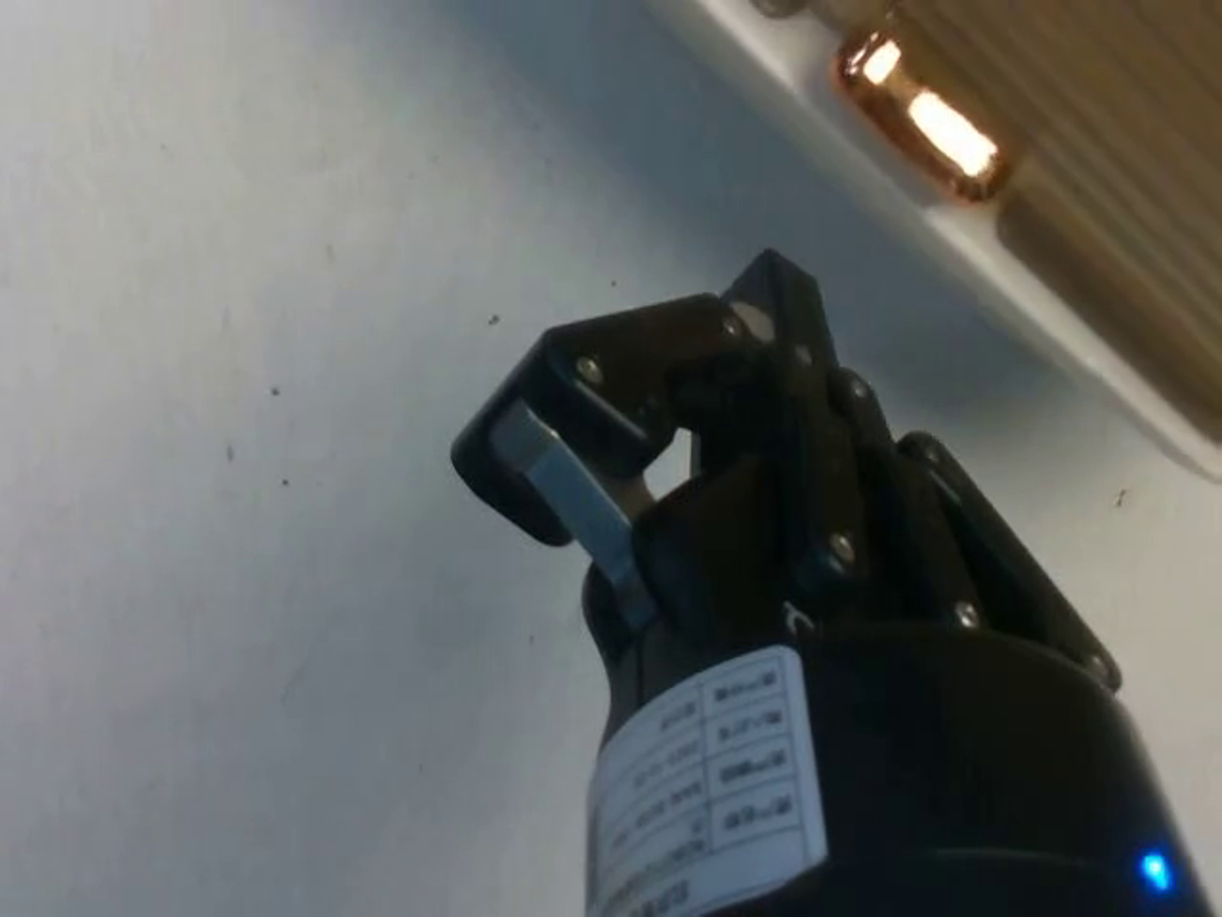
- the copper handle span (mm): 45
